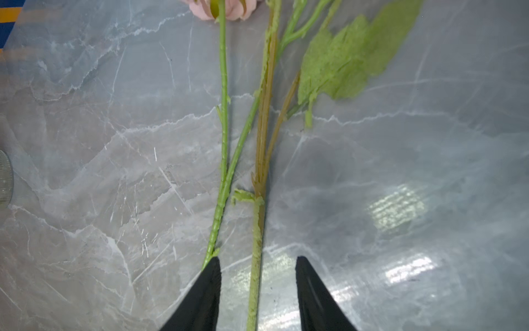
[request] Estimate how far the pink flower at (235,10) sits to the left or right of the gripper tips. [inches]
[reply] left 0.5 in
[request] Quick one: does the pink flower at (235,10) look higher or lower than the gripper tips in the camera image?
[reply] higher
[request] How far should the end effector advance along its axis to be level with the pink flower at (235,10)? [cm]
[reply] roughly 10.2 cm
